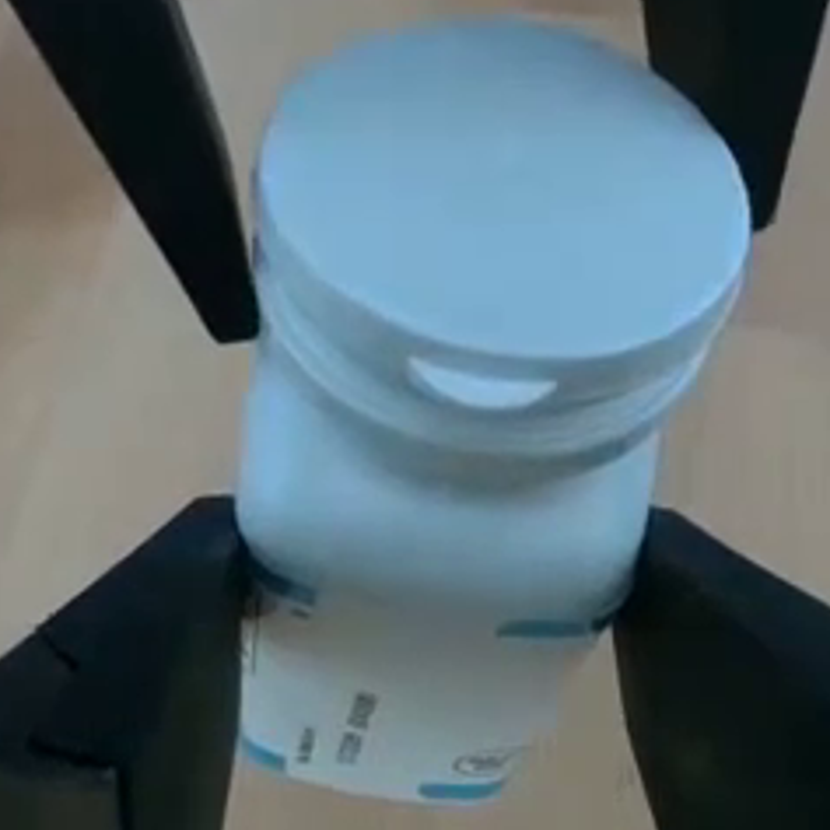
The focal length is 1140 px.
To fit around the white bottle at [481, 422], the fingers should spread 0.034 m.
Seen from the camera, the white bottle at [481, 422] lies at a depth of 0.083 m.
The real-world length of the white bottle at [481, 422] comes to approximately 0.079 m.
